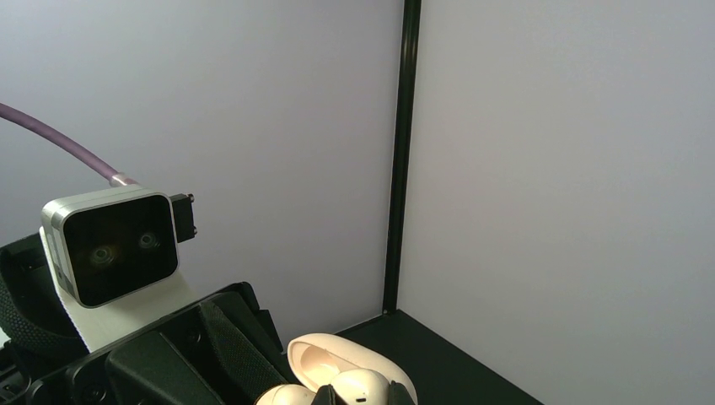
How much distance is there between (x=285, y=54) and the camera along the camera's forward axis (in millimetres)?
702

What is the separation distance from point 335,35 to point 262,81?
0.192 m

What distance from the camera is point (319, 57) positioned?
29.40 inches

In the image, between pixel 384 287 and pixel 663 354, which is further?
pixel 384 287

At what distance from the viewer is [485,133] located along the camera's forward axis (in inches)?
29.06

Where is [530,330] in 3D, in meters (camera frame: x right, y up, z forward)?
(0.348, -0.248, 0.711)

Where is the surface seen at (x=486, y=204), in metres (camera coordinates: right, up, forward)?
(0.276, -0.002, 0.759)

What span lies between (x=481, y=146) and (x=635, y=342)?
1.390ft

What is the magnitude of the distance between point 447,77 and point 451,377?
0.642m

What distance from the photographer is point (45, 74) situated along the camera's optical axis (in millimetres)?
507

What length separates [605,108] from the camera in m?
0.565

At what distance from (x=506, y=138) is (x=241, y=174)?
516 millimetres

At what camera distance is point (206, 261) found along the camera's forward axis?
70.3 centimetres

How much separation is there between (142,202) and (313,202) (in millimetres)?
661

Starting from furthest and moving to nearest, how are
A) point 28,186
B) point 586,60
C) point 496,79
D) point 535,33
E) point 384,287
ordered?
1. point 384,287
2. point 496,79
3. point 535,33
4. point 586,60
5. point 28,186

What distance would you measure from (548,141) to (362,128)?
391 mm

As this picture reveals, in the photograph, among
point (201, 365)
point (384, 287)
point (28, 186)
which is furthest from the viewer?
point (384, 287)

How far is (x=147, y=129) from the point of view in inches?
23.39

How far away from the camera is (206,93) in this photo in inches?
25.03

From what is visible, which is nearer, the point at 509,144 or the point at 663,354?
the point at 663,354

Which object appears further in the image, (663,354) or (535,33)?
(535,33)

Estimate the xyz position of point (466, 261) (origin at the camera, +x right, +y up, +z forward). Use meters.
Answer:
(0.254, -0.130, 0.817)

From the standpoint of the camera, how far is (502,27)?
2.239 ft
